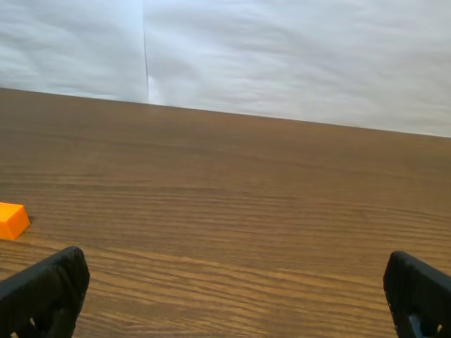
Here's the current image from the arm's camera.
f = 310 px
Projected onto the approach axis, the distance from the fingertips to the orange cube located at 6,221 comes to 6.5 inches.
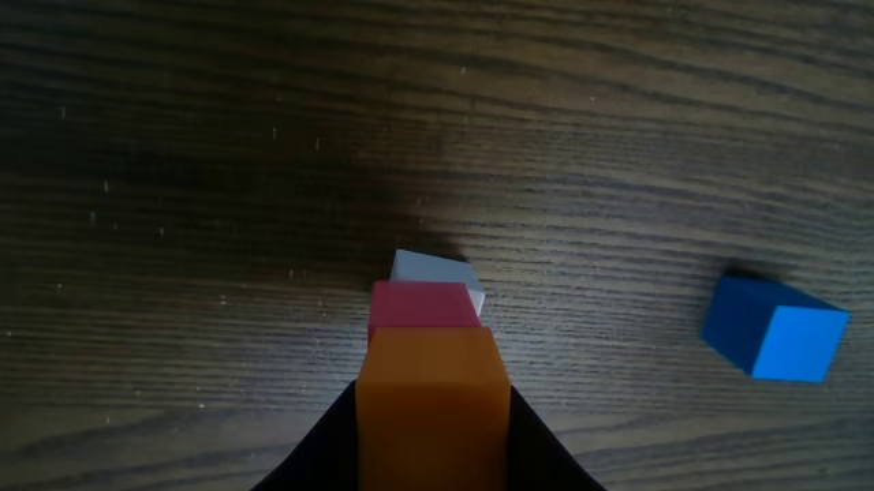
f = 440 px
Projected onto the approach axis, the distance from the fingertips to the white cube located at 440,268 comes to 2.2 inches.
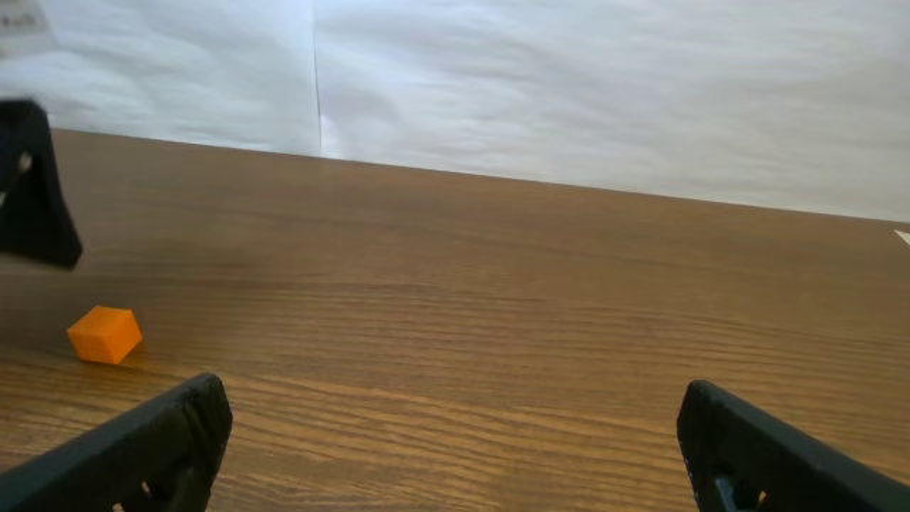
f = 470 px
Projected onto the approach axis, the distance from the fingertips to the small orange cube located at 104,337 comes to 6.5 inches.
